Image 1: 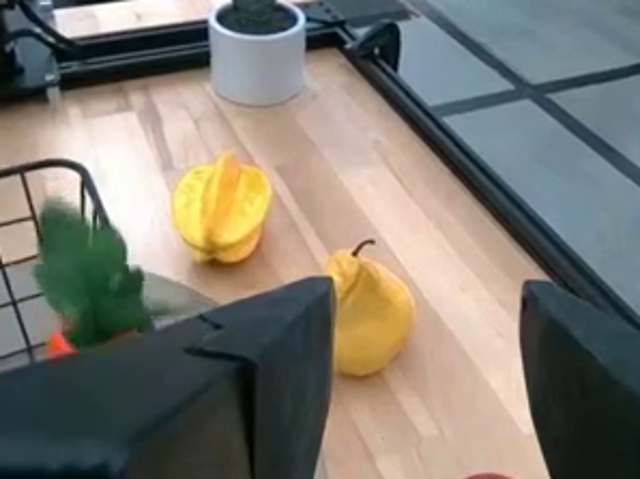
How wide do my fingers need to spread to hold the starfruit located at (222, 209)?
7.7 centimetres
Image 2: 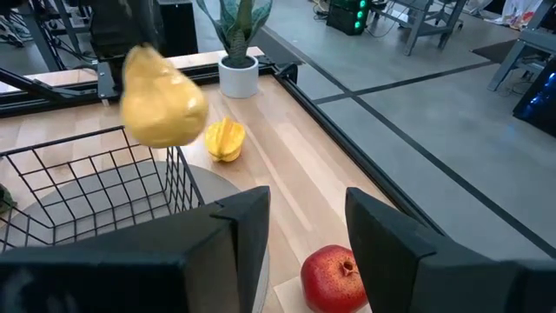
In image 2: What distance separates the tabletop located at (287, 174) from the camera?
50.3 centimetres
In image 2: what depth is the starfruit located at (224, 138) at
49.2 centimetres
